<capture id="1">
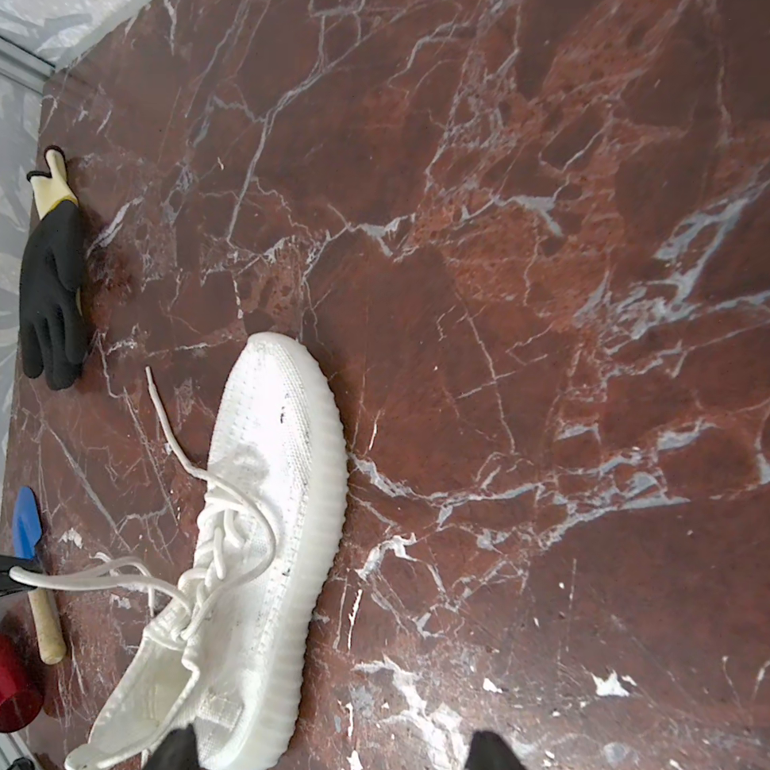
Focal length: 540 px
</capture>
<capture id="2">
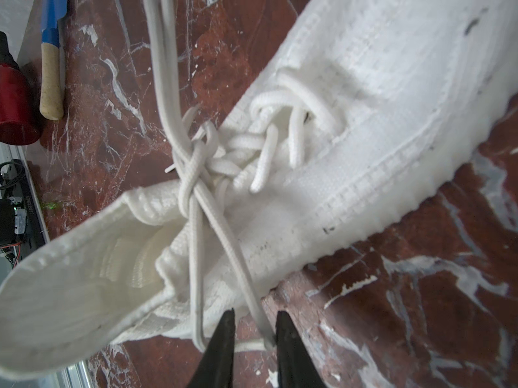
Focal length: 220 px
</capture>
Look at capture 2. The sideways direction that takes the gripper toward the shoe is right.
